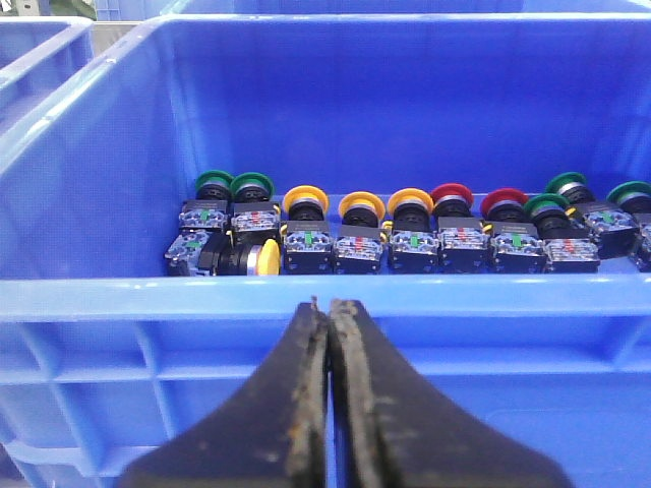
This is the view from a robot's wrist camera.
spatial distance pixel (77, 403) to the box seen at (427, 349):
4.4 inches
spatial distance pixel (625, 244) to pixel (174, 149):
14.0 inches
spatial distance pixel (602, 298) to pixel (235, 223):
11.3 inches
